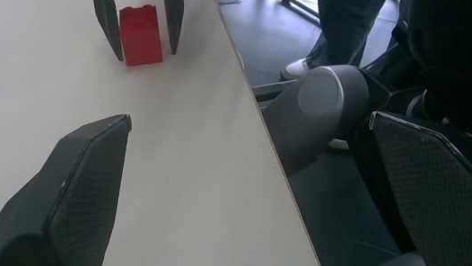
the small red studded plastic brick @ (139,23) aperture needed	1.1in.
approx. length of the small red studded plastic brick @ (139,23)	1.8in.
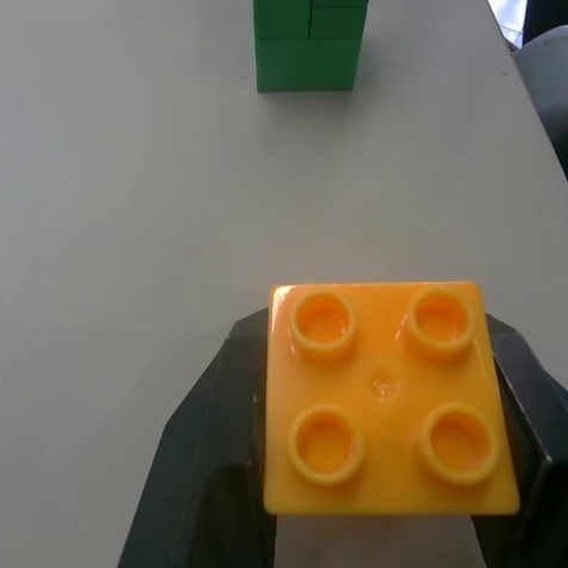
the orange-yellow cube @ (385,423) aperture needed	1.3in.
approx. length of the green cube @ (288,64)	1.2in.
